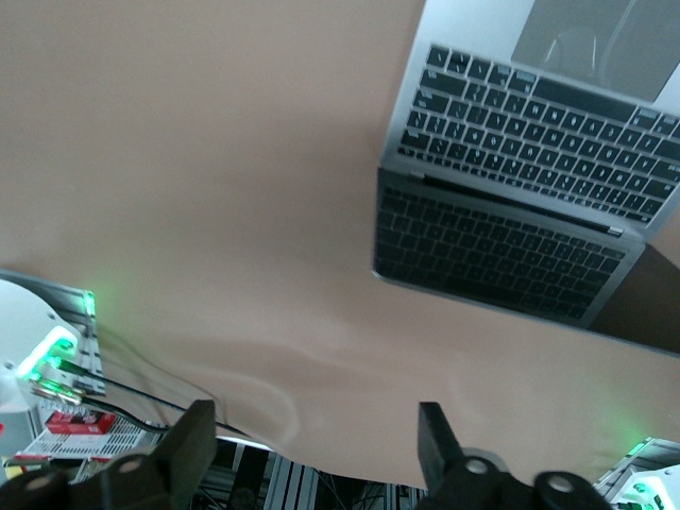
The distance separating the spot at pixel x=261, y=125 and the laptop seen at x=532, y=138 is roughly 26.2 centimeters.
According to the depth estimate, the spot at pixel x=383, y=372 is 57.3 centimeters from the camera.
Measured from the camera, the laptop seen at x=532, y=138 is 38.8 centimeters away.
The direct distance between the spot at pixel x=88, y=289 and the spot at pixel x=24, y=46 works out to 28.8 centimeters.
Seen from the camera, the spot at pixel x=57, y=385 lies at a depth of 60.0 centimeters.
